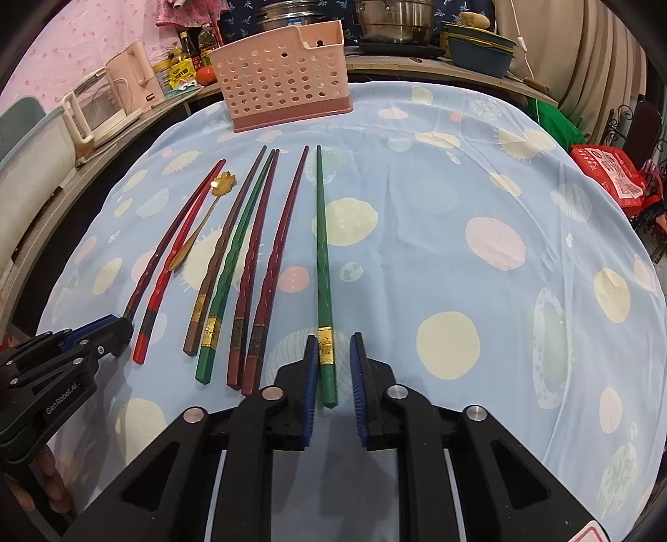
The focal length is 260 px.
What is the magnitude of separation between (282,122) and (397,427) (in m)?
0.386

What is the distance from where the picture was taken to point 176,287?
0.166 metres

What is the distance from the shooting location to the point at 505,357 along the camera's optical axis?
4.33 inches

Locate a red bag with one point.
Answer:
[613, 175]

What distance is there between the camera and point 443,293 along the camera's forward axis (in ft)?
0.449

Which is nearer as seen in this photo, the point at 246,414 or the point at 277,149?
the point at 246,414

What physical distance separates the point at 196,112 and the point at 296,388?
1.721ft

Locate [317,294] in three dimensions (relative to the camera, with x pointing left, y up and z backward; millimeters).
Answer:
(10, -8, -149)

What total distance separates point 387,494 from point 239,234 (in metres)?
0.188

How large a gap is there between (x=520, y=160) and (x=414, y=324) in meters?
0.235

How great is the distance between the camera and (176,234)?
0.657 feet

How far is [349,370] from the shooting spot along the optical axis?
12.2cm

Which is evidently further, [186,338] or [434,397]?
[186,338]

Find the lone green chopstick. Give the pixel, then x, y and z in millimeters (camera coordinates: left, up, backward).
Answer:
[323,250], at (8, 19, -165)

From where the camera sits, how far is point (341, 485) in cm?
8.9

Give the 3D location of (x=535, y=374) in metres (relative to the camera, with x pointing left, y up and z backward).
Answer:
(-0.107, -0.050, -0.101)

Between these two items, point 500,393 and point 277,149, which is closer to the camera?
point 500,393

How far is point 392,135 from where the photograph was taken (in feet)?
0.810

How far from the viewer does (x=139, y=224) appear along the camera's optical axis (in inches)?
8.80
